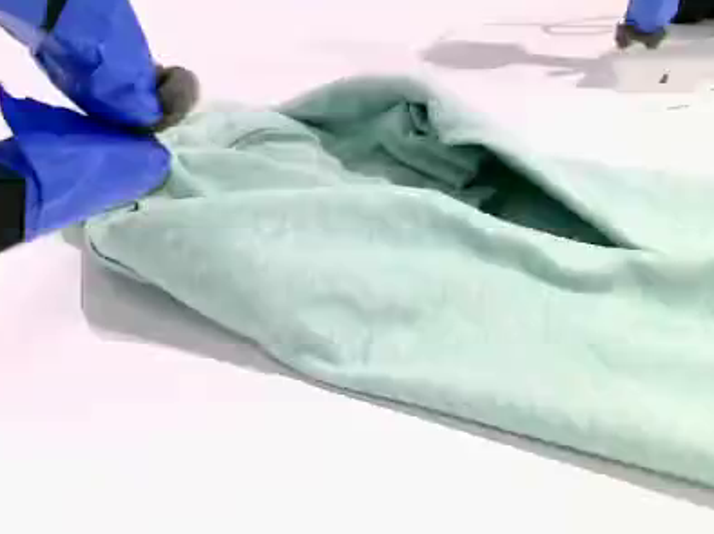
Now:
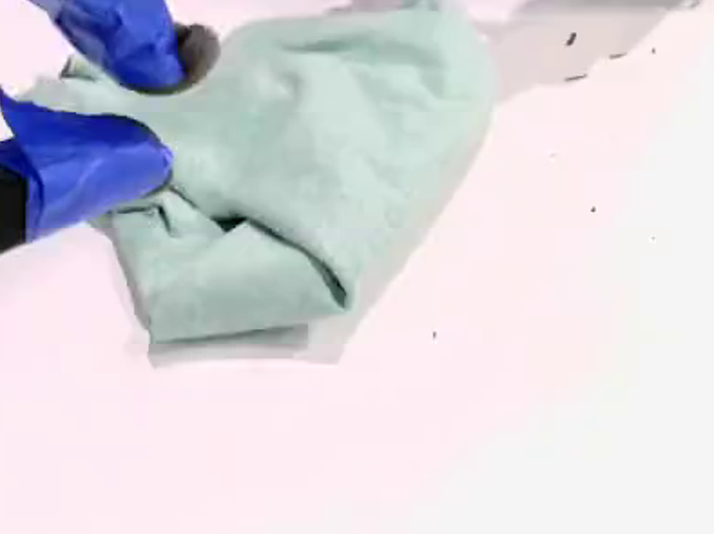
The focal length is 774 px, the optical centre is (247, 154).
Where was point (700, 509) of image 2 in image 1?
out of view
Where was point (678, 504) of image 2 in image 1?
out of view
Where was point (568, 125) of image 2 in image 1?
[682, 141]
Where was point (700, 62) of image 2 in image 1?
out of view
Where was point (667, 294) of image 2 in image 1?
out of view
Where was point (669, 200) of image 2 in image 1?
out of view
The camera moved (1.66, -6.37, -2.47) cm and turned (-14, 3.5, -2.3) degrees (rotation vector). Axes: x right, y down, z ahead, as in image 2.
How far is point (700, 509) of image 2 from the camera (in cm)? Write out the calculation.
Match in image 1: out of view, so can't triangulate
Depth: about 18.0 cm
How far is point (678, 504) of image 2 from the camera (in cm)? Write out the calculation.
Match in image 1: out of view, so can't triangulate
Depth: about 18.2 cm
